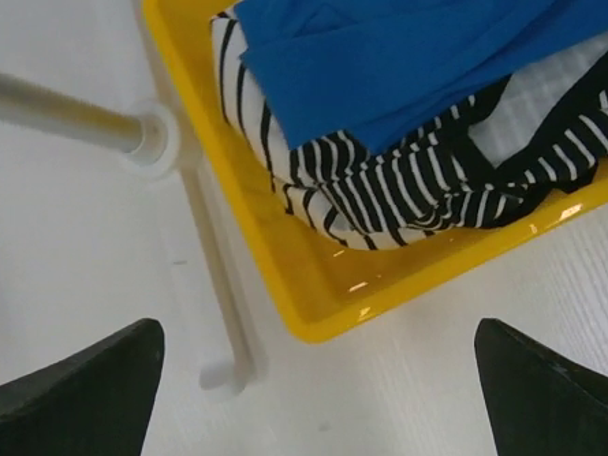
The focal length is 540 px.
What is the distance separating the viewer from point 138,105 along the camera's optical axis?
381mm

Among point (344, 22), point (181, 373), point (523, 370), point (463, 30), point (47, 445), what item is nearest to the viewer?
point (47, 445)

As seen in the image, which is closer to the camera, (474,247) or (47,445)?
(47,445)

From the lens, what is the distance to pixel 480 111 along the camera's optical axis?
246 millimetres

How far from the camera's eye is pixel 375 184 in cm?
26.5

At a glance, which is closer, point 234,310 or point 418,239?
point 418,239

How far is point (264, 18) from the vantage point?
0.27 metres

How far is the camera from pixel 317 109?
0.857 ft

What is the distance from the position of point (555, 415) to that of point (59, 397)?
88mm

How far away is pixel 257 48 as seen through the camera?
269mm

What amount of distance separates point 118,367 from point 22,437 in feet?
0.12

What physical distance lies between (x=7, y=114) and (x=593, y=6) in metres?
0.27

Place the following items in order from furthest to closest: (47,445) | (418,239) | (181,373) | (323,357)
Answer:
(181,373)
(323,357)
(418,239)
(47,445)

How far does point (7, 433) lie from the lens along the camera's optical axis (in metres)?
0.08

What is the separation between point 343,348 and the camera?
355 mm

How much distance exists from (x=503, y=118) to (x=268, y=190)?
155 mm

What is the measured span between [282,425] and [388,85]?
0.24 meters

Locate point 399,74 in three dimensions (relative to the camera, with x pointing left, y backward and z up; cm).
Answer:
(-4.3, -23.9, 6.8)

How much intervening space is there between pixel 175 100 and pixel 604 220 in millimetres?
296

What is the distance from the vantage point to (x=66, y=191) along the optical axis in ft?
1.42

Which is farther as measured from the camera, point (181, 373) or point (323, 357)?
point (181, 373)

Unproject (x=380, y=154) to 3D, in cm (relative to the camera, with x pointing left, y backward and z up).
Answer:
(-3.8, -26.2, 3.5)

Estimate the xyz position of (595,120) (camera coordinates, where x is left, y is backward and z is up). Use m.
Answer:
(-0.134, -0.240, 0.049)
